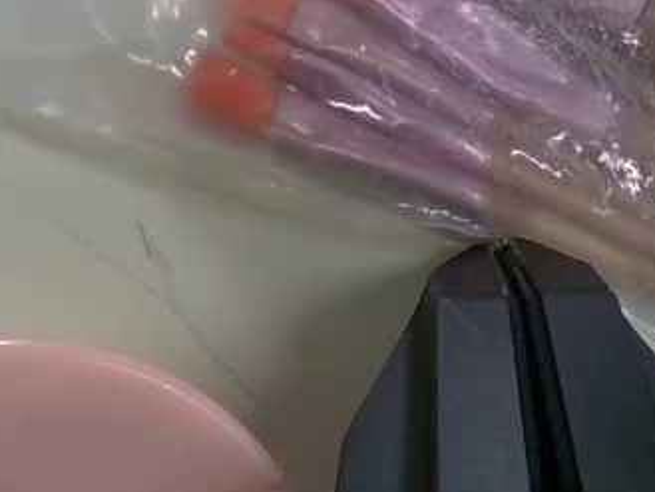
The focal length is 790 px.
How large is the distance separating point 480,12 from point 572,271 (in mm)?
38

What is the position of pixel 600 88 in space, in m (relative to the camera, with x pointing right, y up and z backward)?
(0.038, 0.022, -0.104)

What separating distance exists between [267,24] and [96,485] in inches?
1.99

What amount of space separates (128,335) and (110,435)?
1.0 centimetres

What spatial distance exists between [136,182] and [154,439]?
2.7 cm

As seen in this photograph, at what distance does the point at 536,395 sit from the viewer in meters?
0.07

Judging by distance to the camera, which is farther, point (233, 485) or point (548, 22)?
point (548, 22)

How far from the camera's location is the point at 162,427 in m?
0.08

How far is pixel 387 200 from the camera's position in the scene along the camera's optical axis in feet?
0.30

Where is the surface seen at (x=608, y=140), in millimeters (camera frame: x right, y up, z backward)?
(38, 14, -102)

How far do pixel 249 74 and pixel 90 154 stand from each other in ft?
0.06

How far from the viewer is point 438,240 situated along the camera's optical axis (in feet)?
0.31

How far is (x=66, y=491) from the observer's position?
0.08m

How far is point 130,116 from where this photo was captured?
0.09 metres

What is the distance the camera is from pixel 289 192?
0.292 feet

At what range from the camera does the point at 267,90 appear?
88 mm

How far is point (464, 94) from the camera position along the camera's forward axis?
0.310 ft

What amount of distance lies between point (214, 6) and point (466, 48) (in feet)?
0.10

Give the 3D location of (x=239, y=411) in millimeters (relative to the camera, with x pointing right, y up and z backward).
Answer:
(-9, -18, -87)
